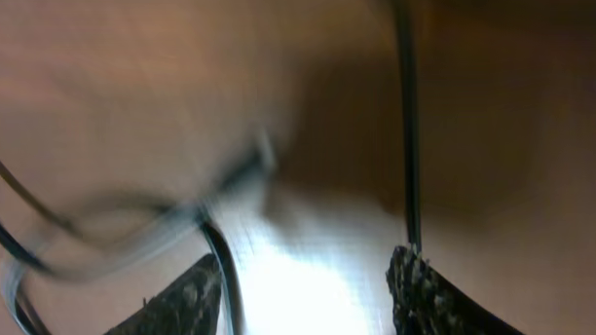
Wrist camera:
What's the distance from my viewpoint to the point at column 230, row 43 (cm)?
Estimated at 12.1 centimetres.
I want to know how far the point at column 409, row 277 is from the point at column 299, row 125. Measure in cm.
6.6 centimetres or so.
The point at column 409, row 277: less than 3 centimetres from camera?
no
